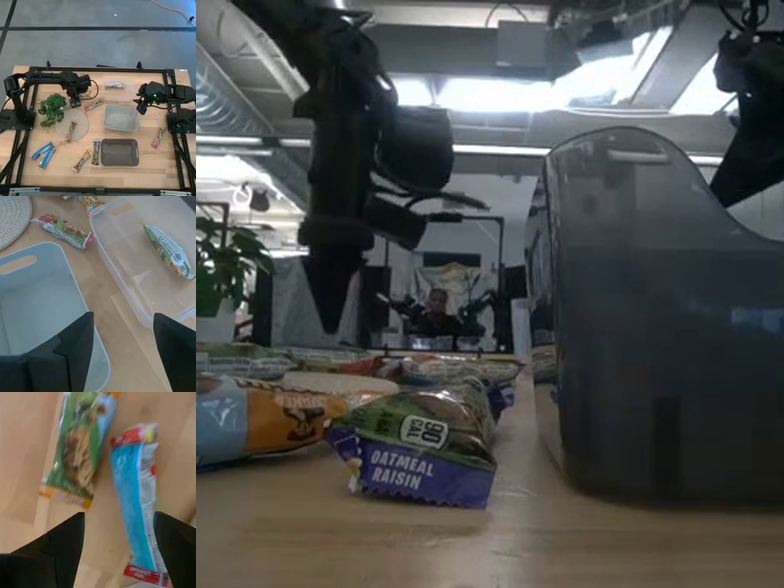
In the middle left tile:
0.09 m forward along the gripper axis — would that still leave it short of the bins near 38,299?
yes
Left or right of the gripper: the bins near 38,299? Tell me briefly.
The side of the gripper that the bins near 38,299 is on is the left.
